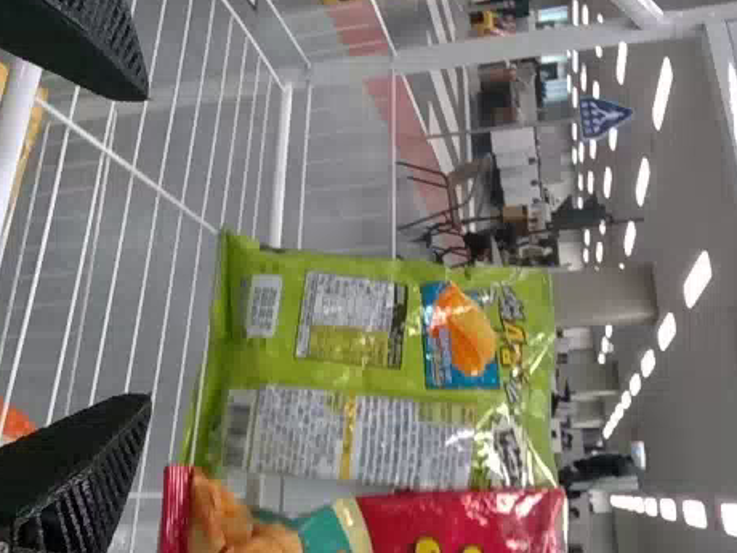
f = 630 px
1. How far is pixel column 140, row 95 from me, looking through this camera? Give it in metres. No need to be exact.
about 0.17m
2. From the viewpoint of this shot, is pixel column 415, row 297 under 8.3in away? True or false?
false
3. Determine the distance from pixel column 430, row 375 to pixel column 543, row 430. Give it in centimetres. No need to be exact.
about 8cm
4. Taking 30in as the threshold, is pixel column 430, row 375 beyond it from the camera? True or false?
false
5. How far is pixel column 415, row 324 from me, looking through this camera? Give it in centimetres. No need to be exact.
about 39cm
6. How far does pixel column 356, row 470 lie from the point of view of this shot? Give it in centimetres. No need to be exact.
about 37cm
